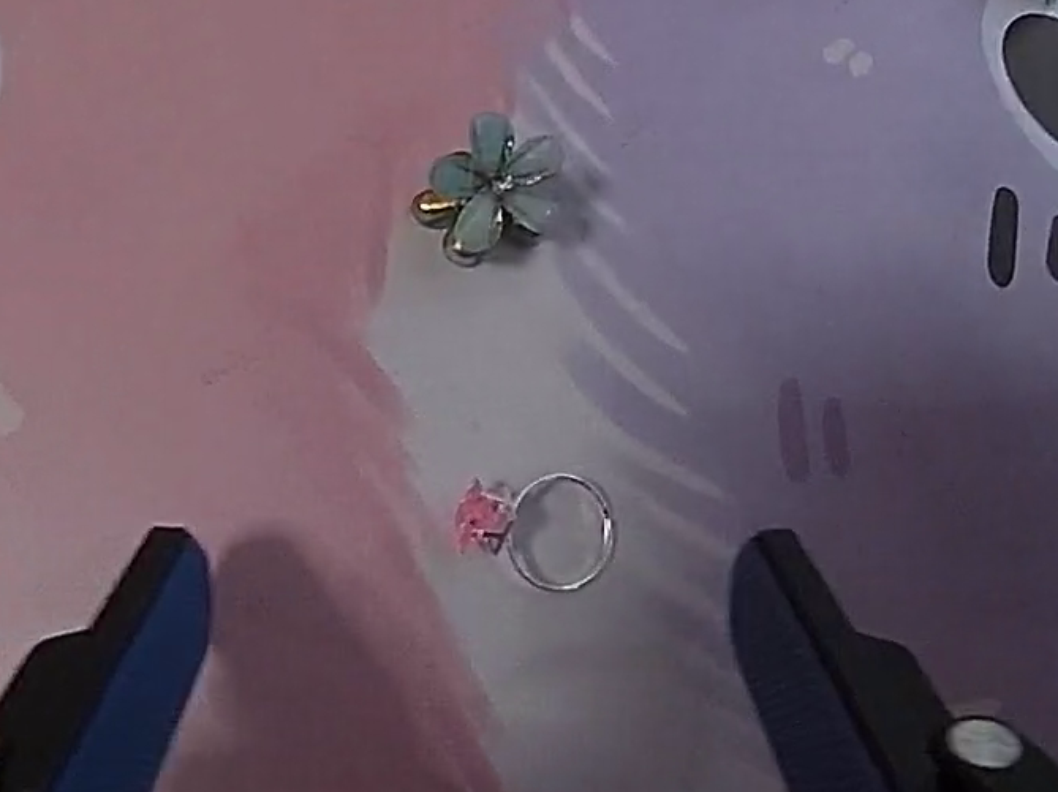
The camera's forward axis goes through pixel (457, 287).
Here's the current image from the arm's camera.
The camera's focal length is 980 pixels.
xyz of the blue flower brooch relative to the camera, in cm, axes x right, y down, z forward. (0.5, -1.7, 14.5)
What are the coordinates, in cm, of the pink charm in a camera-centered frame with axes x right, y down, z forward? (1.2, 3.3, 13.6)
